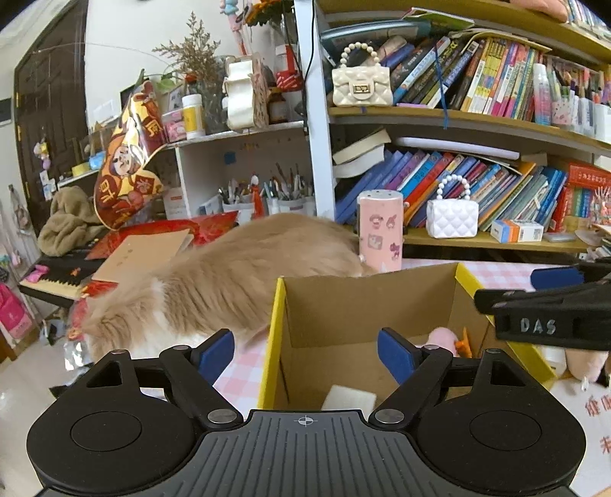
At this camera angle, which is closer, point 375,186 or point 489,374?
point 489,374

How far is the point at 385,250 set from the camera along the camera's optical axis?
1.666 feet

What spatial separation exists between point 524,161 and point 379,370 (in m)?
0.65

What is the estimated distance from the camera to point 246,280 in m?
0.43

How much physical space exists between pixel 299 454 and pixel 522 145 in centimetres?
84.2

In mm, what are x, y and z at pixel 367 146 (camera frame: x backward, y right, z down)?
(-589, 133, -258)

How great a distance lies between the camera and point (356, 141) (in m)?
0.60

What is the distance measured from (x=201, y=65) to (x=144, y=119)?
0.22 m

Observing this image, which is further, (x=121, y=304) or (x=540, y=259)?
(x=540, y=259)

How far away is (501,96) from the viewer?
1.534 ft

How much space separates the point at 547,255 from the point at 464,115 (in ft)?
1.38

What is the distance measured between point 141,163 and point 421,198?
0.74m

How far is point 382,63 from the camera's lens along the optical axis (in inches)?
19.41

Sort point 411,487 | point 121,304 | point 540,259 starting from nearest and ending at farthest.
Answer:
point 411,487
point 121,304
point 540,259

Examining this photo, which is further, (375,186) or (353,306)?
(375,186)

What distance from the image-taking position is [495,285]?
1.564 feet

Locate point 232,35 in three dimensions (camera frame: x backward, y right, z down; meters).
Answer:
(-0.629, -0.224, -0.680)

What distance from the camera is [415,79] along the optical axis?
0.49m

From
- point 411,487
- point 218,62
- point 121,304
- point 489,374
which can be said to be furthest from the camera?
point 218,62

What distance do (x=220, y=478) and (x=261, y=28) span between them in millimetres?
935

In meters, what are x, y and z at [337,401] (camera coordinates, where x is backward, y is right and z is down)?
(-0.308, 0.035, 0.162)

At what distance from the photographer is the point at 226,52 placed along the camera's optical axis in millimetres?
653

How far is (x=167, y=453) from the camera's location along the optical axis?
0.04 m
